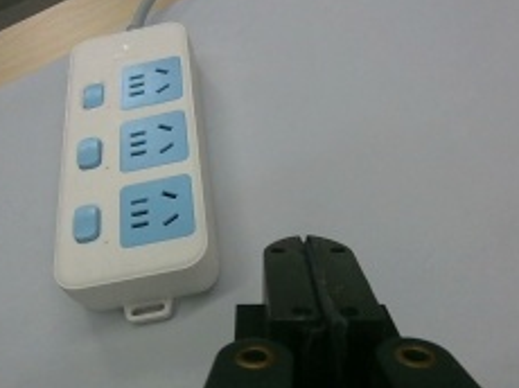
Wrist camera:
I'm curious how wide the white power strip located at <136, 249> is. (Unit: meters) 0.071 meters.
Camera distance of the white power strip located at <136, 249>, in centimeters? 21.5 centimeters.
